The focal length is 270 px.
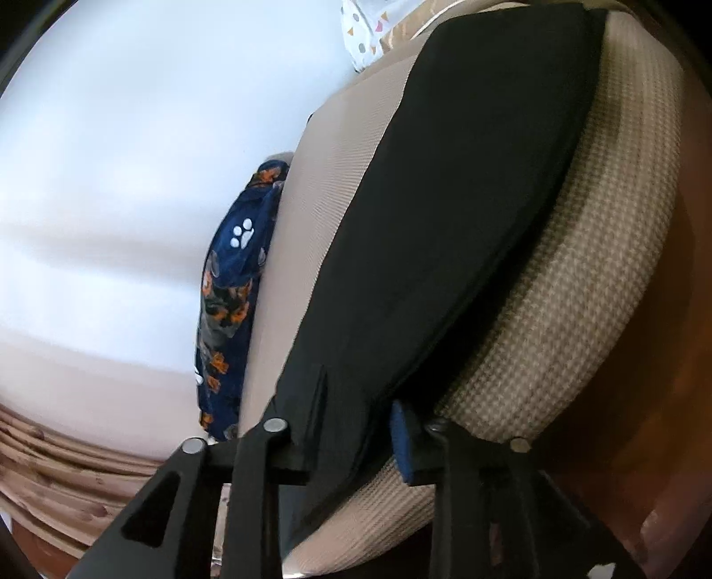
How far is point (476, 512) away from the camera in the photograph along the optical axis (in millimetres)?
42

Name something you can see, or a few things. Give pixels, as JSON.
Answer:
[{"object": "black pants", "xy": [445, 214]}]

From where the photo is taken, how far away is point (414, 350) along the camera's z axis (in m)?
0.10

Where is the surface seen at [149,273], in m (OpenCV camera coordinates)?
(-0.625, -0.090, 0.668)

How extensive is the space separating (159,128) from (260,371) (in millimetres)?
700

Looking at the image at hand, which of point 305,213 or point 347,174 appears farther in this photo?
point 305,213

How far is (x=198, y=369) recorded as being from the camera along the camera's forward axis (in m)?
0.84

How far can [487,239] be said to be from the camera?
0.263ft

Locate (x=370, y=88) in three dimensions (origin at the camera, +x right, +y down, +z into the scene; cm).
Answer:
(2.0, -24.9, 24.9)

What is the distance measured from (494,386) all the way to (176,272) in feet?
2.82

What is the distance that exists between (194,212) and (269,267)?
1.073 ft

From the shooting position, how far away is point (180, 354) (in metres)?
0.82

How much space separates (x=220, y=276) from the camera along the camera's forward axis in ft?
2.01

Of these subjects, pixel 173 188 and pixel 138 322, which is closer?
pixel 173 188

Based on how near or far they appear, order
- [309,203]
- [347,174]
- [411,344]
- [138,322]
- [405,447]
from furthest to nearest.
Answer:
1. [138,322]
2. [309,203]
3. [347,174]
4. [411,344]
5. [405,447]

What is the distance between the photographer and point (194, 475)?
0.169ft

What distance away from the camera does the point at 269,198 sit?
602 millimetres

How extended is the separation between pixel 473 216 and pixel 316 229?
9.76 inches
